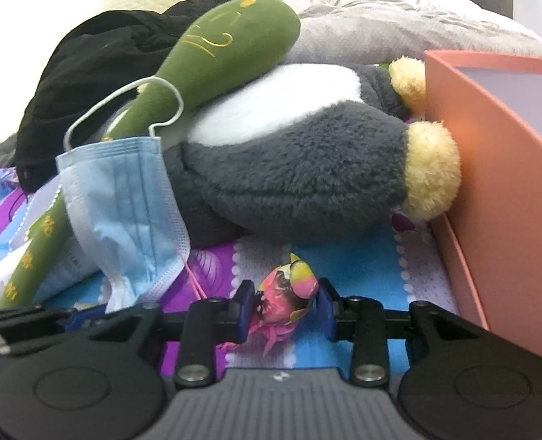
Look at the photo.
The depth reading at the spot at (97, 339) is 68 millimeters.
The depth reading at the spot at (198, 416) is 45 millimeters.
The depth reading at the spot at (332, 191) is 139 millimeters.
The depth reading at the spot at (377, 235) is 201 millimeters.
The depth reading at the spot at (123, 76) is 380 millimeters.
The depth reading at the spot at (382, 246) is 195 millimeters.
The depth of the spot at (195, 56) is 182 millimeters.
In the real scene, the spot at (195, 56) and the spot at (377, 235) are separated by 180 millimeters, point to point.
